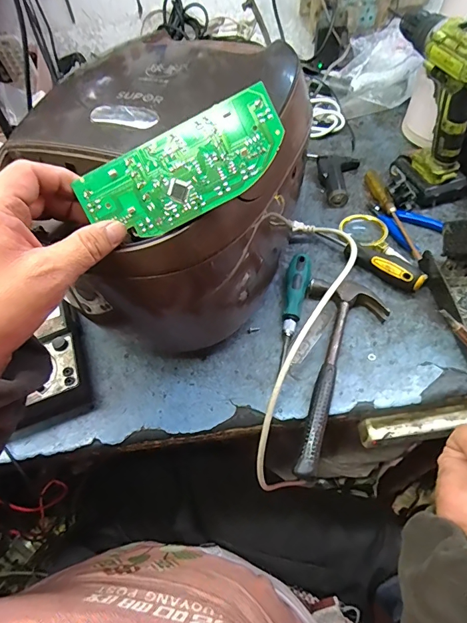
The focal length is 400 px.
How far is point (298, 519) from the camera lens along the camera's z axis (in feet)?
1.745

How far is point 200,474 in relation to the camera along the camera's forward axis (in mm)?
529

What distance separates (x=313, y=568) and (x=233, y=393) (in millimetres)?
281

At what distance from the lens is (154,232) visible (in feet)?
0.971

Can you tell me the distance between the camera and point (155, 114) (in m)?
0.338

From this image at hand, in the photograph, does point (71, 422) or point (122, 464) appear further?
point (122, 464)

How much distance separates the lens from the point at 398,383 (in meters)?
0.451

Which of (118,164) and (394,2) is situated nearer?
(118,164)

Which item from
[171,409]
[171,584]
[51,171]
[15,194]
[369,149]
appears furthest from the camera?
[369,149]

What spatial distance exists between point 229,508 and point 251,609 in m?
0.188

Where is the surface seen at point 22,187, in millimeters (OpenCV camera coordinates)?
(-137, -80, 256)

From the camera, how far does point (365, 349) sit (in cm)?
48.0

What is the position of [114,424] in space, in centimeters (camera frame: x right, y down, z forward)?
(-13.3, 12.6, 44.3)

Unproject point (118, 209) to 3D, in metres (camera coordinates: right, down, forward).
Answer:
(-0.086, -0.075, 0.293)

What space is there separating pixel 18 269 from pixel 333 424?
2.563 ft

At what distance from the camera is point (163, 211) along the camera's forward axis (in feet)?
0.959

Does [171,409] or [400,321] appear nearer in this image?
[171,409]

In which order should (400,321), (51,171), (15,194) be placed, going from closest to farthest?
(15,194) → (51,171) → (400,321)

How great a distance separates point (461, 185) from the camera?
608mm

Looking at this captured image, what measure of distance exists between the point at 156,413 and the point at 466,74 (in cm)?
54.8

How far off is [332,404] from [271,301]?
0.159 m

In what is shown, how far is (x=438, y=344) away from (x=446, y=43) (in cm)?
38.0

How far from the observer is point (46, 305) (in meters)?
0.252
